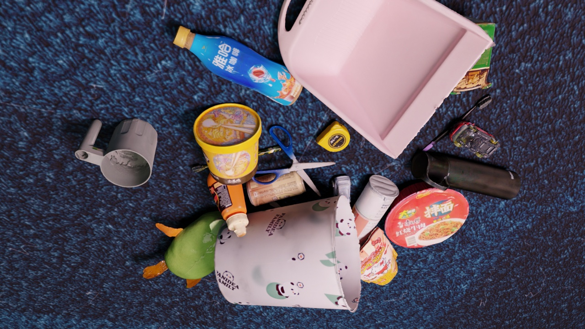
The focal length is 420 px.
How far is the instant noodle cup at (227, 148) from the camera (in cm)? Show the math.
Edge pixels: (227, 103), (227, 184)
True span ≈ 15.0 cm
Apparent span = 184 - 103 = 81 px
Distance from the camera = focal length · true span / apparent span = 420 · 15.0 / 81 = 77.8 cm
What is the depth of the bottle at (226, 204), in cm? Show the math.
Edge pixels: (210, 174), (241, 237)
True span ≈ 13.6 cm
Apparent span = √((241 - 210)² + (237 - 174)²) = 70 px
Distance from the camera = focal length · true span / apparent span = 420 · 13.6 / 70 = 81.6 cm
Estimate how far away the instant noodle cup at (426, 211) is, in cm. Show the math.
Edge pixels: (387, 214), (468, 214)
True span ≈ 18.8 cm
Apparent span = 468 - 387 = 81 px
Distance from the camera = focal length · true span / apparent span = 420 · 18.8 / 81 = 97.5 cm
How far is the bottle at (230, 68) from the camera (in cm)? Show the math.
Edge pixels: (176, 33), (299, 94)
True span ≈ 22.8 cm
Apparent span = √((299 - 176)² + (94 - 33)²) = 137 px
Distance from the camera = focal length · true span / apparent span = 420 · 22.8 / 137 = 69.9 cm
